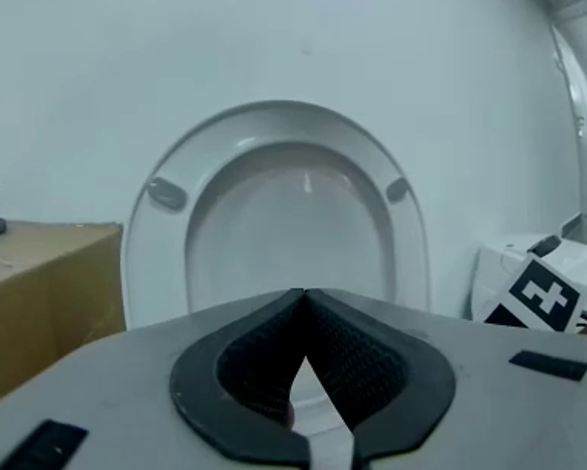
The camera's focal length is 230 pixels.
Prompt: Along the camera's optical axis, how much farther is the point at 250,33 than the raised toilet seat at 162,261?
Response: Measured from the camera, the point at 250,33 sits behind the raised toilet seat at 162,261 by 17.2cm.

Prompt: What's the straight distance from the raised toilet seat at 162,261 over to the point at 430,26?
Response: A straight line from the raised toilet seat at 162,261 to the point at 430,26 would be 98.9cm long.

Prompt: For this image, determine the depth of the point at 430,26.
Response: The depth at the point at 430,26 is 51.9cm.

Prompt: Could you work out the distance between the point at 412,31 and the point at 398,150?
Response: The distance from the point at 412,31 to the point at 398,150 is 42.5cm.

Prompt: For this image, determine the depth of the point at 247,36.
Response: In this image, the depth of the point at 247,36 is roughly 38.1cm.

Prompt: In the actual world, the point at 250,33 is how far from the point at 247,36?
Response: The direct distance between the point at 250,33 and the point at 247,36 works out to 1.2cm.

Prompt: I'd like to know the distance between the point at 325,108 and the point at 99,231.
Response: The Euclidean distance from the point at 325,108 to the point at 99,231 measures 40.8cm.

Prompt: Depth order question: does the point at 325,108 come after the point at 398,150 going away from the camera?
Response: no

